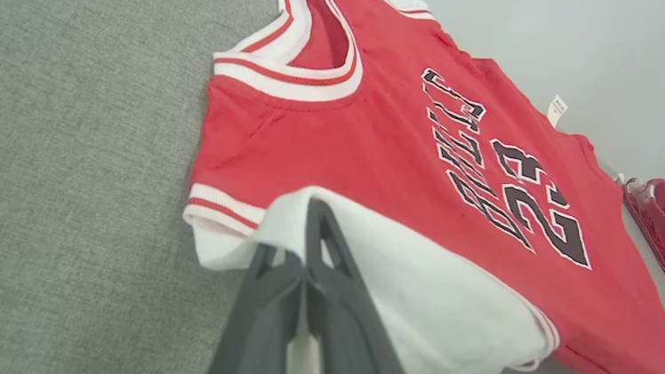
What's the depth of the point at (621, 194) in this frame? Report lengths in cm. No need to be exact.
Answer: approx. 52 cm
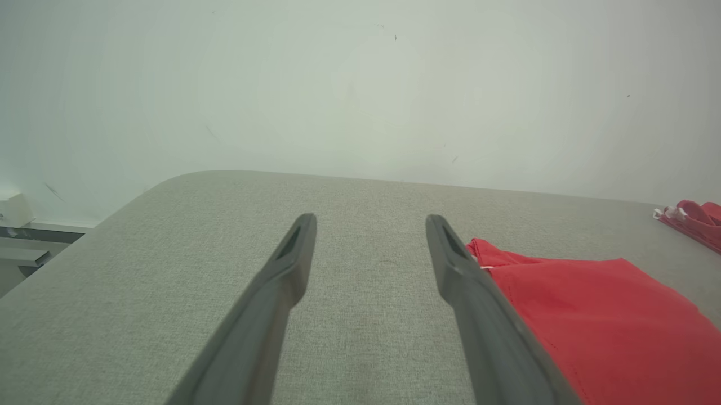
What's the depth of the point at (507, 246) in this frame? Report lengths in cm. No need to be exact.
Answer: approx. 33 cm
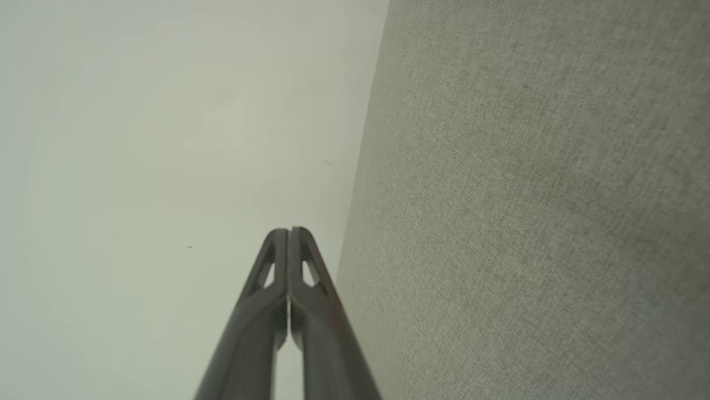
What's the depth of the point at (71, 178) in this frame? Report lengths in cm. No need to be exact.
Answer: approx. 51 cm
